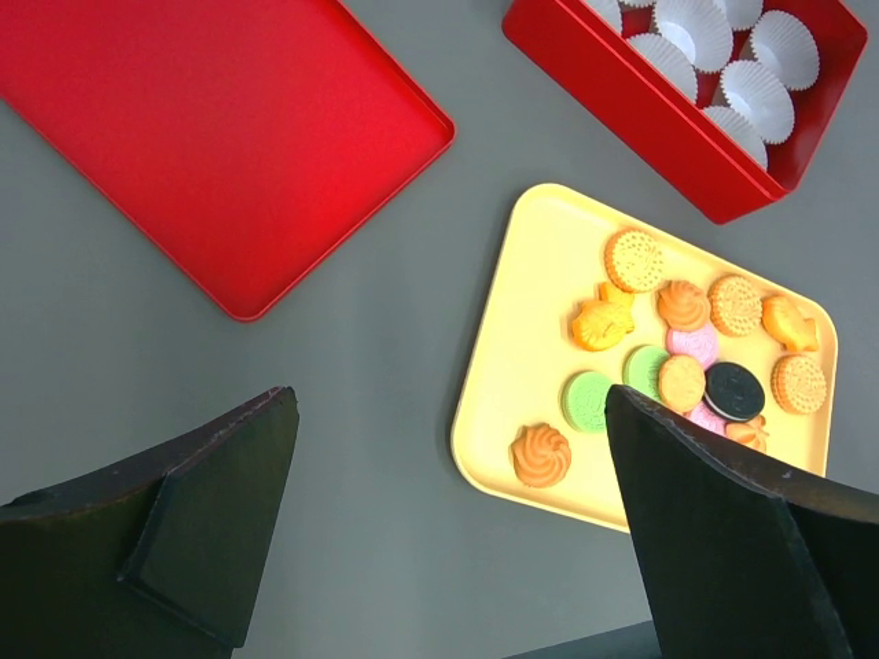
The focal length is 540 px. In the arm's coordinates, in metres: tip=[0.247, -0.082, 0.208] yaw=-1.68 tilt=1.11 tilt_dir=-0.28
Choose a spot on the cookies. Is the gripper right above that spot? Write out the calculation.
Cookies: at (687, 364)
Spot straight below the gripper: (355, 426)
Offset right in the image ≈ 0.236 m
Offset up in the image ≈ 0.045 m
Image right, in the arm's axes = (cos(yaw), sin(yaw)) = (cos(-1.68), sin(-1.68)) = (-0.109, -0.994)
Image up, in the arm's axes = (-sin(yaw), cos(yaw)) = (0.994, -0.109)
Move = offset right · image right + offset up · image up = 0.236 · (-0.109, -0.994) + 0.045 · (0.994, -0.109) = (0.019, -0.239) m
Goal = tip + move = (0.247, -0.082) + (0.019, -0.239) = (0.266, -0.321) m
Distance to move = √(0.019² + (-0.239)²) = 0.240 m
Lined up (within 0.02 m)? 0.240 ≥ 0.02, so no
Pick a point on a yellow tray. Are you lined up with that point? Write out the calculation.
Yellow tray: at (529, 275)
Spot straight below the gripper: (355, 426)
Offset right in the image ≈ 0.118 m
Offset up in the image ≈ 0.106 m
Image right, in the arm's axes = (cos(yaw), sin(yaw)) = (cos(-1.68), sin(-1.68)) = (-0.109, -0.994)
Image up, in the arm's axes = (-sin(yaw), cos(yaw)) = (0.994, -0.109)
Move = offset right · image right + offset up · image up = 0.118 · (-0.109, -0.994) + 0.106 · (0.994, -0.109) = (0.093, -0.129) m
Goal = tip + move = (0.247, -0.082) + (0.093, -0.129) = (0.340, -0.211) m
Distance to move = √(0.093² + (-0.129)²) = 0.159 m
Lined up (within 0.02 m)? 0.159 ≥ 0.02, so no
